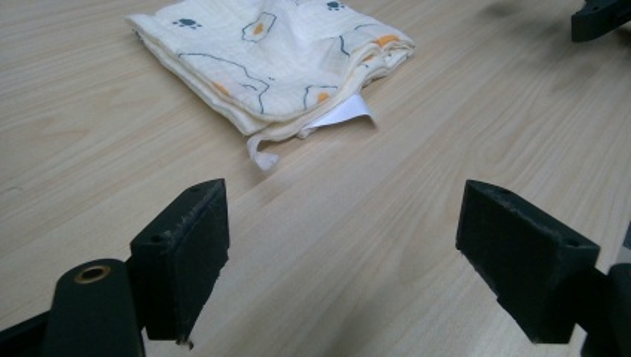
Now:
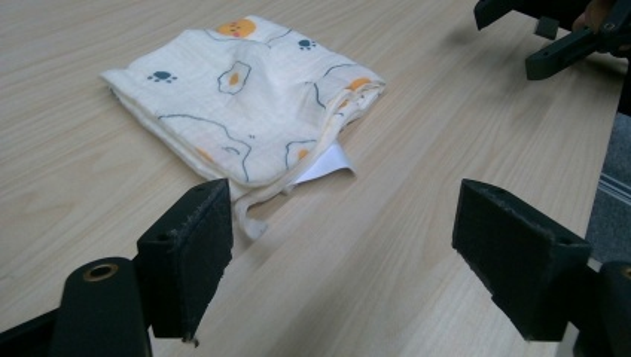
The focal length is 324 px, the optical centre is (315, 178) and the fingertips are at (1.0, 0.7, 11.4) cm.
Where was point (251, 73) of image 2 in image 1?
[276, 22]
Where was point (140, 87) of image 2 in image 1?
[164, 29]
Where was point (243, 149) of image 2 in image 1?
[261, 86]
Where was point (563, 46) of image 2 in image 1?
[615, 0]
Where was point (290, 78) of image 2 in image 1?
[316, 33]
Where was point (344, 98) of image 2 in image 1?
[370, 52]
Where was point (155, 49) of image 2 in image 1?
[183, 1]
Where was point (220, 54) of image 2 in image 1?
[247, 7]
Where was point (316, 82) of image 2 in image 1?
[342, 35]
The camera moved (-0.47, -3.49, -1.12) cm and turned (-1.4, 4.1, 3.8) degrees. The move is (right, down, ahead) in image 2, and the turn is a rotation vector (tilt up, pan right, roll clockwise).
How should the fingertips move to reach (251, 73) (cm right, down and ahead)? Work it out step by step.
Same point in image 1: (276, 22)
Lens distortion: small
Corrected for the turn = (276, 22) rotated by (1.4, -4.1, -3.8) degrees = (241, 14)
Shift in y = 14 - 73 = -59 px
Pixels from centre = 14 - 178 = -164 px
Depth = (focal length * move down - pixels from centre * move ahead) / shift = (324 * (-3.49) - (-164) * (-1.12)) / (-59) = (-1130.76 - 183.68) / (-59) = -1314.44 / (-59) = 22.3 cm
Right of the camera = (x - centre x) * depth / focal length = (251 - 315) * 22.3 / 324 = -4.4 cm
Down from the camera = (y - centre y) * depth / focal length = (73 - 178) * 22.3 / 324 = -7.2 cm
From the fingertips = (right, down, depth) - fingertips = (-4.4, -7.2, 22.3) - (1.0, 0.7, 11.4) = (-5.4, -7.9, 10.9) cm
Is that point where the fingertips would close? no
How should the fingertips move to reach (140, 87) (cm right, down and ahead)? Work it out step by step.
Same point in image 1: (164, 29)
Lens distortion: small
Corrected for the turn = (164, 29) rotated by (1.4, -4.1, -3.8) degrees = (122, 25)
Shift in y = 25 - 87 = -62 px
Pixels from centre = 25 - 178 = -153 px
Depth = (focal length * move down - pixels from centre * move ahead) / shift = (324 * (-3.49) - (-153) * (-1.12)) / (-62) = (-1130.76 - 171.36) / (-62) = -1302.12 / (-62) = 21.0 cm
Right of the camera = (x - centre x) * depth / focal length = (140 - 315) * 21.0 / 324 = -11.3 cm
Down from the camera = (y - centre y) * depth / focal length = (87 - 178) * 21.0 / 324 = -5.9 cm
From the fingertips = (right, down, depth) - fingertips = (-11.3, -5.9, 21.0) - (1.0, 0.7, 11.4) = (-12.3, -6.6, 9.6) cm
Is that point where the fingertips would close? no
